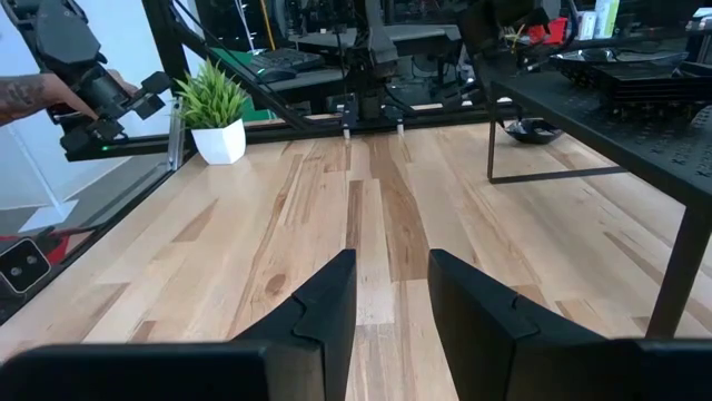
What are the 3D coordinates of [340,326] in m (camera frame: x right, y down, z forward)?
(-0.005, 0.025, 0.075)

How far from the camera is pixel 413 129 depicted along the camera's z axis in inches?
28.64

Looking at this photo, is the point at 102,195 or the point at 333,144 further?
the point at 333,144

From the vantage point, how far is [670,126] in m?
0.248

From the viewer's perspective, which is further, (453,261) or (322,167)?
(322,167)

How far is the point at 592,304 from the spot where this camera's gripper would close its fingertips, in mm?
260

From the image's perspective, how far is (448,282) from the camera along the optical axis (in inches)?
3.41

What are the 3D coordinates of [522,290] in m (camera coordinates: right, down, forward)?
(0.135, 0.073, 0.315)

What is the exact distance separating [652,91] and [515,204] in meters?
0.212

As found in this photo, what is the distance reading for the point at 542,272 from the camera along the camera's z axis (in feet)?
1.091

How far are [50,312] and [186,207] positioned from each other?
20.3cm

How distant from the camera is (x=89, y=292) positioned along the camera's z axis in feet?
1.190

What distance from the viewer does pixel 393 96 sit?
0.730 metres

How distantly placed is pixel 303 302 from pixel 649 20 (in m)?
2.949

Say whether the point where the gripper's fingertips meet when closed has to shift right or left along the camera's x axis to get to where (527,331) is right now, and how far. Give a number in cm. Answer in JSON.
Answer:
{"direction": "right", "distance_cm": 1.6}

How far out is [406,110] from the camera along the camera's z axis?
0.739 meters

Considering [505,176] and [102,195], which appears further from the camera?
[102,195]

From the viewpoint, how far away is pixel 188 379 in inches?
1.45

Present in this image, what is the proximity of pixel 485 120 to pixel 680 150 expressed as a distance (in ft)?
1.771

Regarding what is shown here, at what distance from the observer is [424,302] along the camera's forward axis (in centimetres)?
31.3

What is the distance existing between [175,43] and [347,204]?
1.447ft

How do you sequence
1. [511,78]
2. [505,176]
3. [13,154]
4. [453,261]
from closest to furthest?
[453,261], [511,78], [505,176], [13,154]

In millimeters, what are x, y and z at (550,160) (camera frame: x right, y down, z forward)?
(272, -66, 539)

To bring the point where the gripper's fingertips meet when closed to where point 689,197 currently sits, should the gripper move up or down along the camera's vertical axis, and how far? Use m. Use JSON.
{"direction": "up", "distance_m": 0.022}

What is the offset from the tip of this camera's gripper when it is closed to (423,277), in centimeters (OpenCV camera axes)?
(4.3, 4.9, 23.2)

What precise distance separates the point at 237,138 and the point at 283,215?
251mm

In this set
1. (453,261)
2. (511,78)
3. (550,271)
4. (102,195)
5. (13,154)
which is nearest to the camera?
(453,261)
